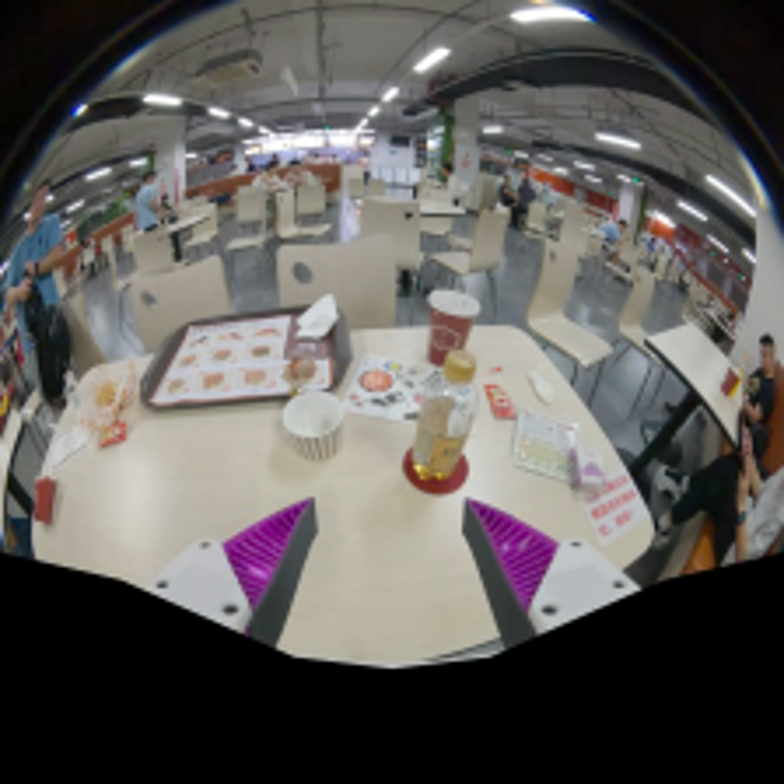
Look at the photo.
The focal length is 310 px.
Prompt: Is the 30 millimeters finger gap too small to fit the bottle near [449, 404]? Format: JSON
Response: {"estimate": true}

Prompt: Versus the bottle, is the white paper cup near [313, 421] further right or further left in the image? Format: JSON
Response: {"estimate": "left"}

